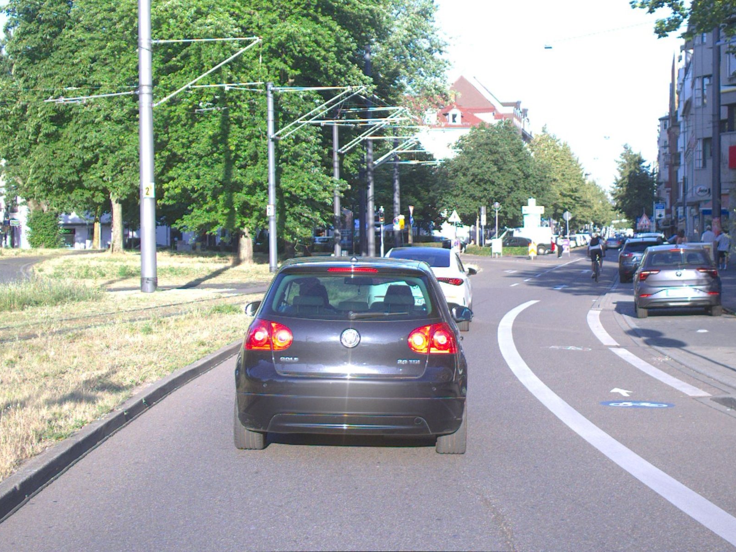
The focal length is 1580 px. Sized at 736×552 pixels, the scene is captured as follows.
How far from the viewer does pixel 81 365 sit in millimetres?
18751

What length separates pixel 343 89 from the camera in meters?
64.7

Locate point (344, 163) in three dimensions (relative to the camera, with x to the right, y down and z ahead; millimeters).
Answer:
(-1092, -5097, 72138)

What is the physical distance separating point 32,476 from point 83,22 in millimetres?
62544

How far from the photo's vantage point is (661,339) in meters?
26.6

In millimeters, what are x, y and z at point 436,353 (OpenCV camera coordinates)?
(476, 535, 10940)

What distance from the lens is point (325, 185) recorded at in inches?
2393

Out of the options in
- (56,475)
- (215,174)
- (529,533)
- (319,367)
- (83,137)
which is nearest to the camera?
(529,533)

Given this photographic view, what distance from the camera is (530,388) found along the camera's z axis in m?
17.8

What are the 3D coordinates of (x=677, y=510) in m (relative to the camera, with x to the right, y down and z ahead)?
(1.91, 1.44, 9.71)

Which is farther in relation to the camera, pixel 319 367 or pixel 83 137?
pixel 83 137

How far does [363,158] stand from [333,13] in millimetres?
12959

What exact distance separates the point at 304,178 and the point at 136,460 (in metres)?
50.5

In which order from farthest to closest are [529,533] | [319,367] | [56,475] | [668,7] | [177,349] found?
[668,7] > [177,349] > [319,367] > [56,475] > [529,533]

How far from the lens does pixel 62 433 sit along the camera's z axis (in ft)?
39.0

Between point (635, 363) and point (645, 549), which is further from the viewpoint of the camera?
point (635, 363)

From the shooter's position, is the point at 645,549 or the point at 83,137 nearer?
the point at 645,549

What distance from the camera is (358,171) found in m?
71.8

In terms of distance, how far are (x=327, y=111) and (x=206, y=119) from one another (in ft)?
16.2

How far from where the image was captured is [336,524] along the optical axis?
899 centimetres

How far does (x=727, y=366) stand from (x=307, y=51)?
40.0 meters

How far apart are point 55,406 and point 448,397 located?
4.24 metres

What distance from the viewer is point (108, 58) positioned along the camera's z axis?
71.1 metres
